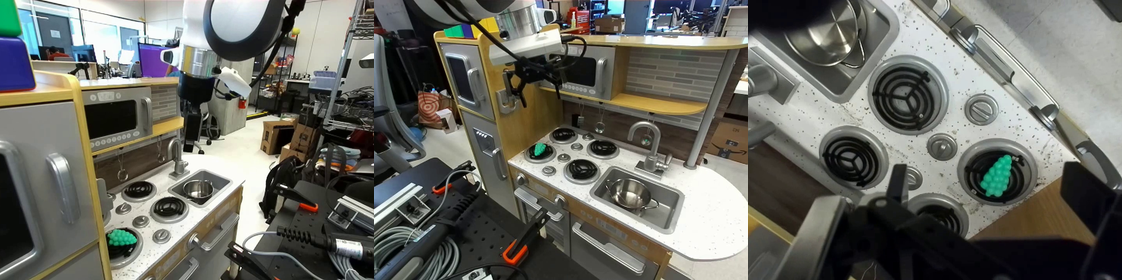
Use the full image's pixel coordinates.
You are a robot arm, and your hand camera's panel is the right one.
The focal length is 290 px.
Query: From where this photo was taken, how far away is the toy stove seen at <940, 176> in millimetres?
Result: 532 mm
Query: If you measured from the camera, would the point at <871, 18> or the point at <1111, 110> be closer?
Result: the point at <871, 18>
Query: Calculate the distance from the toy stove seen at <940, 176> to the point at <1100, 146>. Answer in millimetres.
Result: 780 mm
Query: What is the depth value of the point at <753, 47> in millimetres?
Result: 481 mm
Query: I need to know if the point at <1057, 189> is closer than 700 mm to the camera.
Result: yes
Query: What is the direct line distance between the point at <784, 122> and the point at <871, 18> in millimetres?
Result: 264 mm
